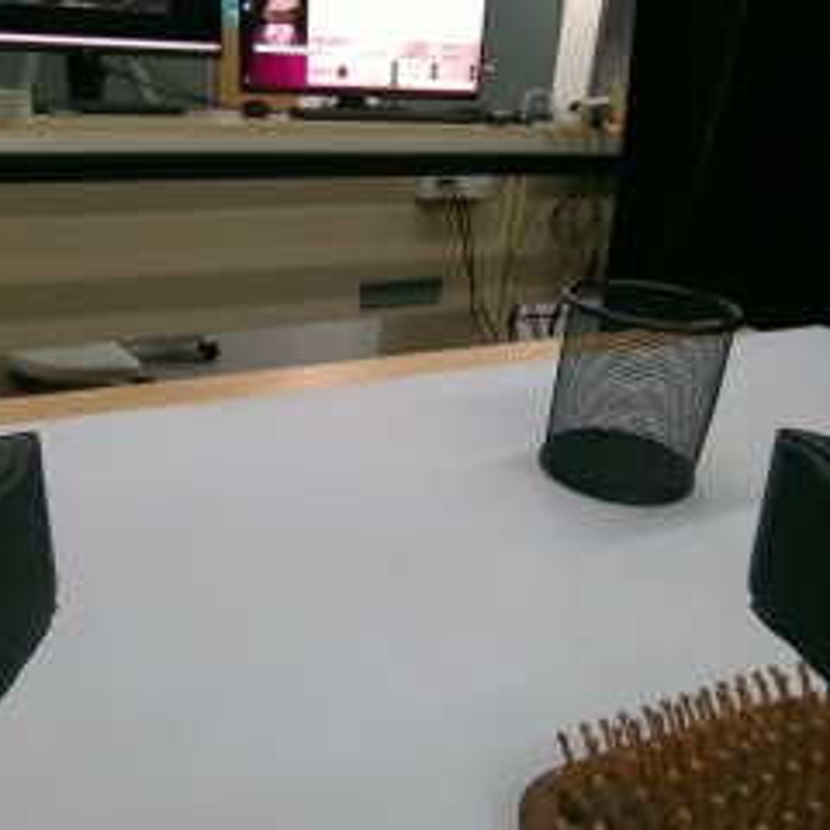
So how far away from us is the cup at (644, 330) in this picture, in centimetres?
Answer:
about 35.0 cm
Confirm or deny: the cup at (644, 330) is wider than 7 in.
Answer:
no
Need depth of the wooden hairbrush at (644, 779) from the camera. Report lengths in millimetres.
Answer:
about 210 mm
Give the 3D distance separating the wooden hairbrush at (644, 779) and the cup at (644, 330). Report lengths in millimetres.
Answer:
about 209 mm
